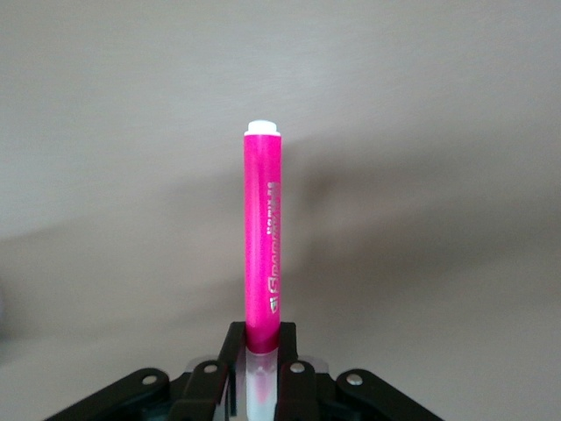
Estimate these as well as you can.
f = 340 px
Query: What's the distance between the spot at pixel x=172, y=232 and the pink marker at x=261, y=246? Reply in plain English.
Result: roughly 8.9 centimeters
Query: So how far away from us is the pink marker at x=261, y=246 in this picture? Reply in plain English.
Result: It's 13.9 centimeters away.
Query: What's the camera depth reading for the spot at pixel x=55, y=248? Reply in plain English.
Result: That's 21.5 centimeters.
Query: How far is the spot at pixel x=3, y=256 from me, looking through this camera? Reply in plain English.
Result: Maybe 21.8 centimeters.
Query: How far from the camera would you say the spot at pixel x=331, y=266 is? Reply in plain English.
Result: The camera is 21.0 centimeters from the spot at pixel x=331, y=266.
Query: How far into the scene is the spot at pixel x=336, y=137, counting from the camera? Reply in plain English.
Result: 18.8 centimeters.
